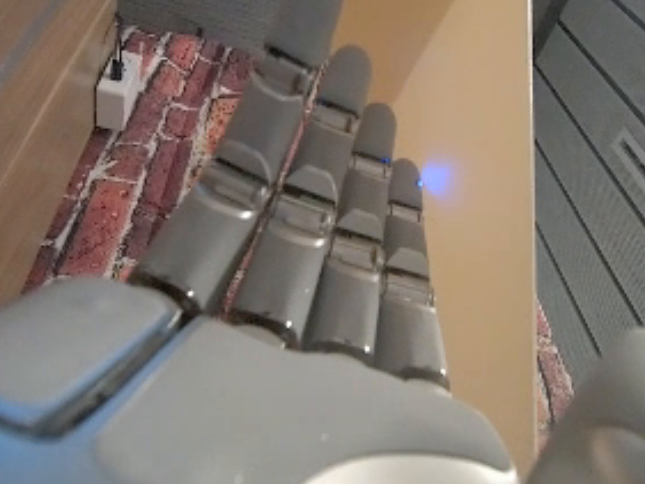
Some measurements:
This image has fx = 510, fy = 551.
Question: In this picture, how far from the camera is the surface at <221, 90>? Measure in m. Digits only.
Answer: 1.10

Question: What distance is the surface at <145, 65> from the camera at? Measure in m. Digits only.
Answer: 1.09

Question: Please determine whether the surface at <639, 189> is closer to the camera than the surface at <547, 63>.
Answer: Yes

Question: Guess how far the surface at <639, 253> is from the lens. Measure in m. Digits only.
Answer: 1.37

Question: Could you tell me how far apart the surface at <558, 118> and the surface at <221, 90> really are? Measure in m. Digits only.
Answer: 1.36

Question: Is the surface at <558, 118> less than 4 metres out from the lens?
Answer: Yes

